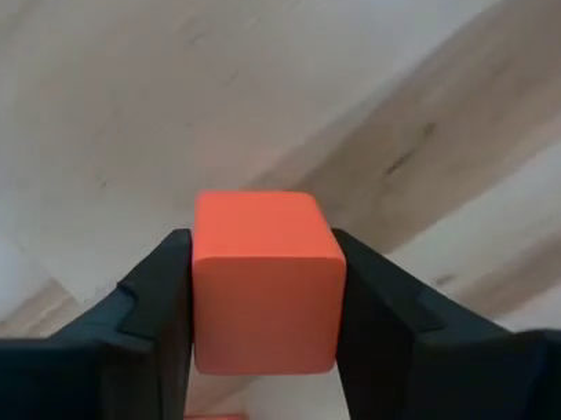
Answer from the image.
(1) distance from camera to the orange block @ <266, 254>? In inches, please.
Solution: 3.3 inches.
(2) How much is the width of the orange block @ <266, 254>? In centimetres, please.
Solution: 2.9 centimetres.
